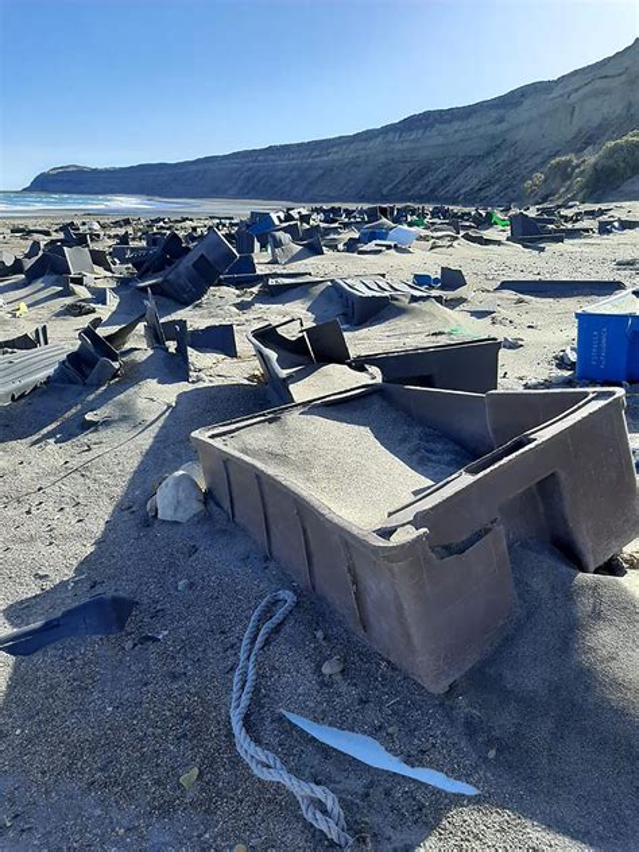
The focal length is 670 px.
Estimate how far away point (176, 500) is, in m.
3.721
